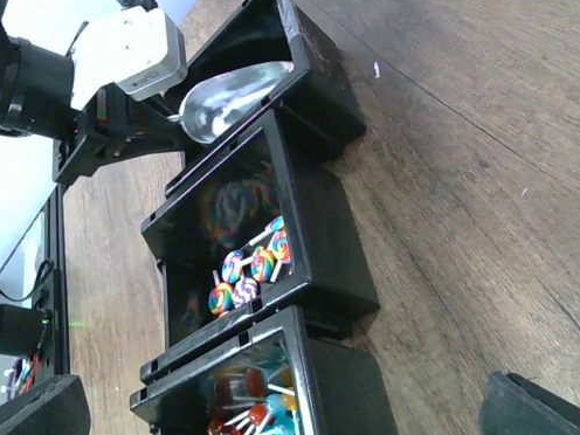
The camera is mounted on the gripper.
What depth does the camera see the spot at x=190, y=430 at?
30.7 centimeters
Depth to the spot at x=317, y=20, please.
41.6 centimeters
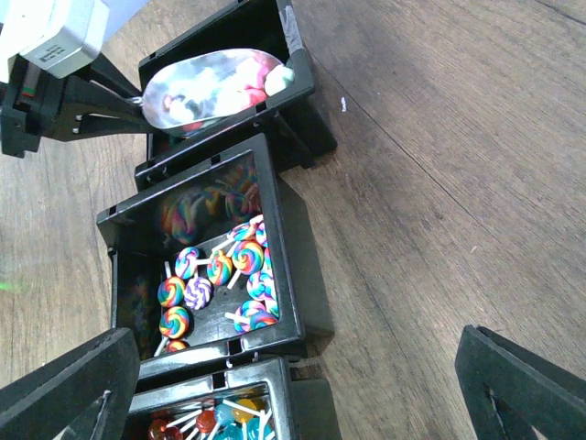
What depth does the camera see the spot at x=21, y=337 at?
37.6 centimeters
Depth to the spot at x=240, y=106, please.
25.0 centimeters
